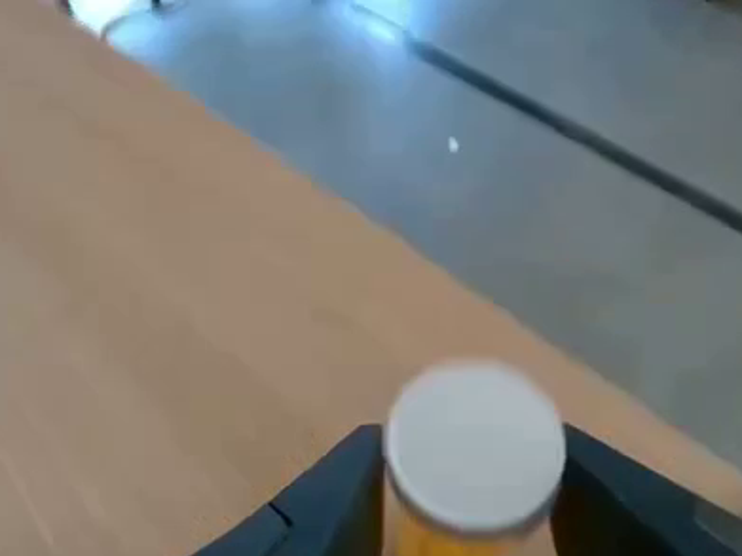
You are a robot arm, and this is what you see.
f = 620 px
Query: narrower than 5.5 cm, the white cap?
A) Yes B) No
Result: A)
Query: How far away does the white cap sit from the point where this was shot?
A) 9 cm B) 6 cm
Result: A)
